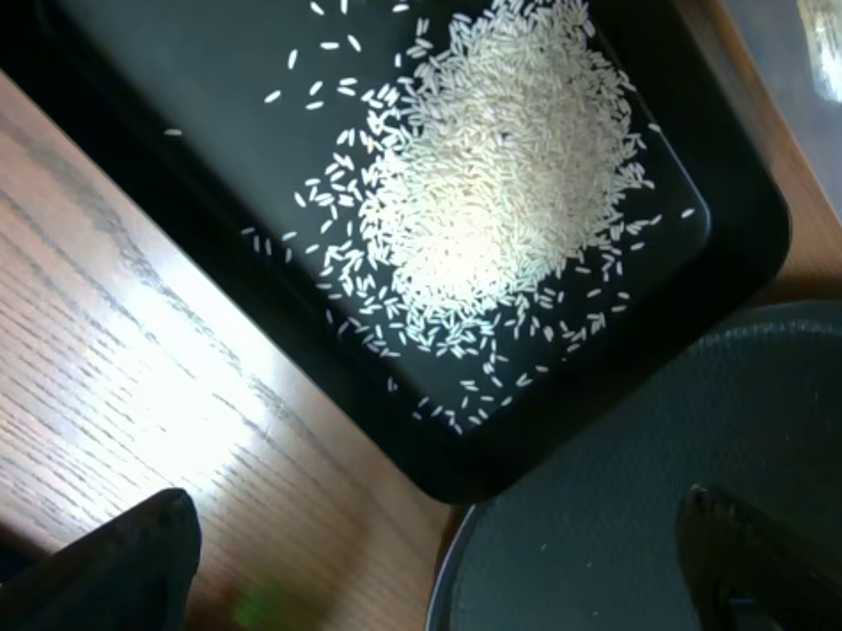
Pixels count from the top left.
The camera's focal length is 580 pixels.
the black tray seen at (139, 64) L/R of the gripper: left
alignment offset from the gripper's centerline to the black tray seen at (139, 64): left 115 mm, up 62 mm
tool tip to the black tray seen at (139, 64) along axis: 164 mm
